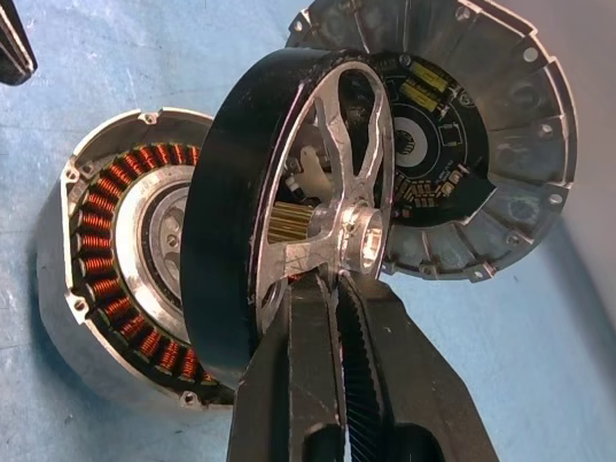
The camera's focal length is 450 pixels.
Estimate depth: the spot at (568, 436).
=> about 328 millimeters
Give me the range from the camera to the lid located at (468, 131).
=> about 121 millimeters
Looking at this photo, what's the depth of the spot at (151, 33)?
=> about 200 millimeters
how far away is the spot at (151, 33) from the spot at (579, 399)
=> about 400 millimeters
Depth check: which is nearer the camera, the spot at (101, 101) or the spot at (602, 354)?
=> the spot at (101, 101)
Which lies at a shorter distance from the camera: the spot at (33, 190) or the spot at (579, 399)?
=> the spot at (33, 190)
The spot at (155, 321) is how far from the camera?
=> about 119 millimeters
